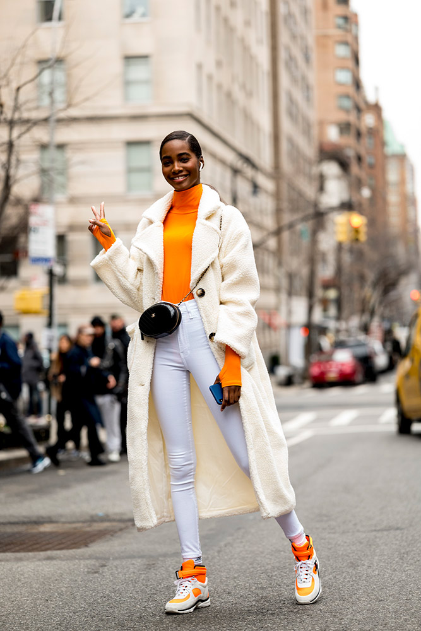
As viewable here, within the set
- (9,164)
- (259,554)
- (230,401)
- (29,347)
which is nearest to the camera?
(230,401)

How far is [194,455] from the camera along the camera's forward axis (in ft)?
15.3

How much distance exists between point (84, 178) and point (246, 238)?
111 ft

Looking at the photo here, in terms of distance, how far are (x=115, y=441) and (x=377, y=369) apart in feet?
103

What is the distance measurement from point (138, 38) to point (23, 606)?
35.3 m

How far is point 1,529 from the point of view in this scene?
786cm

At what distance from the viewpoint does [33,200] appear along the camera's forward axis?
3158cm

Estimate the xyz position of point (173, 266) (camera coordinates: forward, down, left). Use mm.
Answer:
(4621, -229, 171)

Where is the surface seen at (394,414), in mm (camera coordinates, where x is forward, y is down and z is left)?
(20984, 2096, -3910)

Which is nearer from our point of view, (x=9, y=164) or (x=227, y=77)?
(x=9, y=164)

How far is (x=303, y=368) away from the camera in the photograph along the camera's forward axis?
43.6 meters

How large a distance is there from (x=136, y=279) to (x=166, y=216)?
341mm

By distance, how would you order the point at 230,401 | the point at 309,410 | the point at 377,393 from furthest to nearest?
the point at 377,393 → the point at 309,410 → the point at 230,401

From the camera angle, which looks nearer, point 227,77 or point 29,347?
point 29,347

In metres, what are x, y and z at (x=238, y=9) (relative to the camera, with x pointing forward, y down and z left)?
(48.25, -14.95, -1.35)

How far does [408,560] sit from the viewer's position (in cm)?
565

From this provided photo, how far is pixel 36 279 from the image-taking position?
22.3 m

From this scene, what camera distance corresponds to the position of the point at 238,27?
48.3m

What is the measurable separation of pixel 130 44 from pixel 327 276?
40218 mm

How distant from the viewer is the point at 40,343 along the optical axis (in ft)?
123

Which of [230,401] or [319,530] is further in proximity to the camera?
[319,530]

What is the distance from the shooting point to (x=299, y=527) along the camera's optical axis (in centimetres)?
465

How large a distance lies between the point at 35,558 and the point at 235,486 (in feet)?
7.11
